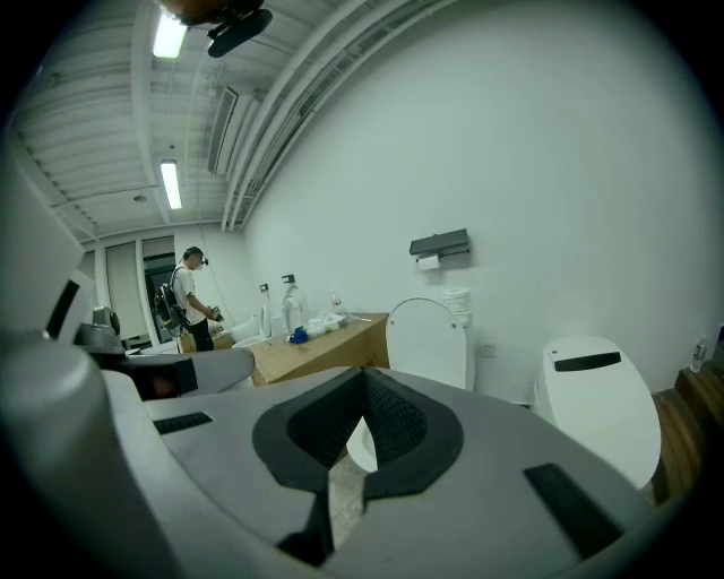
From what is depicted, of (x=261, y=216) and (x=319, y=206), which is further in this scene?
(x=261, y=216)

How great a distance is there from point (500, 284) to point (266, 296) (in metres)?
3.318

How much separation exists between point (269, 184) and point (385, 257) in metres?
2.144

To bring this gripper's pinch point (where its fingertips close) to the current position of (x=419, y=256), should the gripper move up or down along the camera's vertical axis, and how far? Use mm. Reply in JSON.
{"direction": "up", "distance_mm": 206}

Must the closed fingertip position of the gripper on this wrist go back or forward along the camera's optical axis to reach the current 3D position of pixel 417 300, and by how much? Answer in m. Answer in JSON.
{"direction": "forward", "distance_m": 0.572}

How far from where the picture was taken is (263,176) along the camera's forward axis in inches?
81.55

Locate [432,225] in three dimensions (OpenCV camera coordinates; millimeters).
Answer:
(362, -304, 836)

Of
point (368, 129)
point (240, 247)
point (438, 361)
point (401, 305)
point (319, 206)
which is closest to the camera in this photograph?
point (438, 361)

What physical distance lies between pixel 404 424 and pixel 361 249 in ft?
3.822

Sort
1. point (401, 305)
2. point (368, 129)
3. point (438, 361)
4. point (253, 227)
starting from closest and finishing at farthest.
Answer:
1. point (438, 361)
2. point (401, 305)
3. point (368, 129)
4. point (253, 227)

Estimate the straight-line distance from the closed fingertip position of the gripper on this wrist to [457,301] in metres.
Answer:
0.599

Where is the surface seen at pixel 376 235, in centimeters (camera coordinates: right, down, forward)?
(8.2, -31.1, 108.5)

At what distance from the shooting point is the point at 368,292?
123.3 cm

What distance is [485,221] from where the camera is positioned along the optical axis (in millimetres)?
664

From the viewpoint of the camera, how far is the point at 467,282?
778 mm

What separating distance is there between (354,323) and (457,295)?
710 mm

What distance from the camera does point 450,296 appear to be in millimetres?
601

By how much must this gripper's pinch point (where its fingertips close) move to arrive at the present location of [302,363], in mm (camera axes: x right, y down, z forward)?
(-254, 290, 566)

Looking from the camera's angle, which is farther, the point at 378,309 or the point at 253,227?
the point at 253,227

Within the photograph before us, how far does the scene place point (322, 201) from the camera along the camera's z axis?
1.363 meters

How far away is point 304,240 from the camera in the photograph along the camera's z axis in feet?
5.476

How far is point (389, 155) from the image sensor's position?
88.6 centimetres

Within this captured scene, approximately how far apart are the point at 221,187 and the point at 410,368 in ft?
12.160

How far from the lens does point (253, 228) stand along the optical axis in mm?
2821

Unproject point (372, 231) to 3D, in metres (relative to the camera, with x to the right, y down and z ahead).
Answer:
(0.061, -0.345, 1.096)

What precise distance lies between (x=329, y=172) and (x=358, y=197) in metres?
0.413

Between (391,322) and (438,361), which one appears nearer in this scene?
(438,361)
